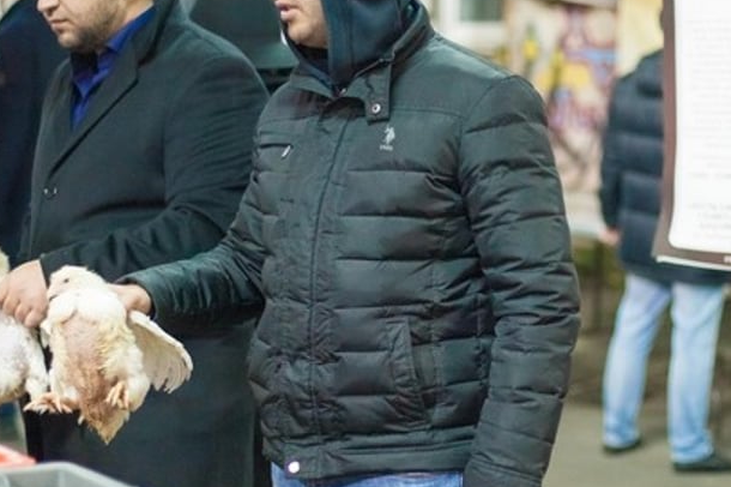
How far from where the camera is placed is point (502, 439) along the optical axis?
8.05 feet

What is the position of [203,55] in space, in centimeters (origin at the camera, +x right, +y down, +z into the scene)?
(-30, -35, 318)

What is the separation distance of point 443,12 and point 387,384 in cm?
770

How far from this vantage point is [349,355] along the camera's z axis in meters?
2.56

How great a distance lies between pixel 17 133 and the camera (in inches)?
187

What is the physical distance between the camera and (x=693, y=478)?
6381mm

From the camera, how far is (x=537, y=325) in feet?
8.10

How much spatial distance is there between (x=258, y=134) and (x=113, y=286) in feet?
1.40

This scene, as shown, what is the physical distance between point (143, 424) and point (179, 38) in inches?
28.5

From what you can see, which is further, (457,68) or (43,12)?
(43,12)

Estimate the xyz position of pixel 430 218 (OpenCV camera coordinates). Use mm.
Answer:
(98, -37, 2532)

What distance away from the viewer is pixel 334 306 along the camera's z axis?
2563 mm

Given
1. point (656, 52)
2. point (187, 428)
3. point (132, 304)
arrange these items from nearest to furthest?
point (132, 304) < point (187, 428) < point (656, 52)

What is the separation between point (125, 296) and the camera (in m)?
2.46

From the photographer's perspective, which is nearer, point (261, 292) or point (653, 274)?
point (261, 292)

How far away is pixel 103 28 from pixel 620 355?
12.9 ft

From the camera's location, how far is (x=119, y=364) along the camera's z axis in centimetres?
236

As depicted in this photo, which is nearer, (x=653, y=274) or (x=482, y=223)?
(x=482, y=223)

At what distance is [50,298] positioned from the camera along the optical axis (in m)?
2.42

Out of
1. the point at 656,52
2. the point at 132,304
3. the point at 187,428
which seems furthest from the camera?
the point at 656,52

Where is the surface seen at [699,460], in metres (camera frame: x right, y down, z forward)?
(1.27, 0.83, 6.43)

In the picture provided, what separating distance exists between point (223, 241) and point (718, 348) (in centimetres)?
495

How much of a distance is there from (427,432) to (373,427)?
3.2 inches
